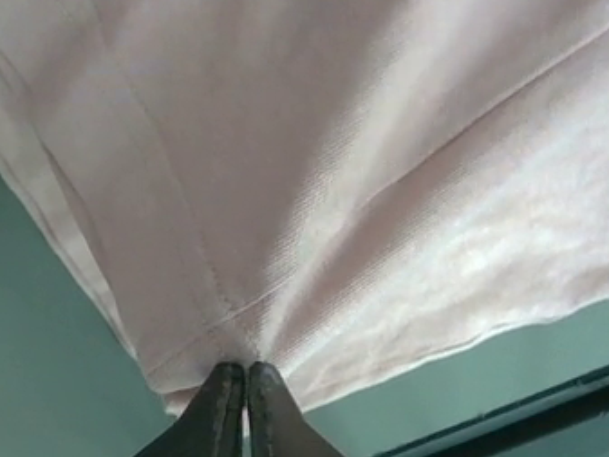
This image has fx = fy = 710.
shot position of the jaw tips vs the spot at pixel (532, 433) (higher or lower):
Higher
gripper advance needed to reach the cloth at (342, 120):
8.0 centimetres
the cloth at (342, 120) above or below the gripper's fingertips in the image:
Above
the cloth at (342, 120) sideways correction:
Right: 2.6 centimetres
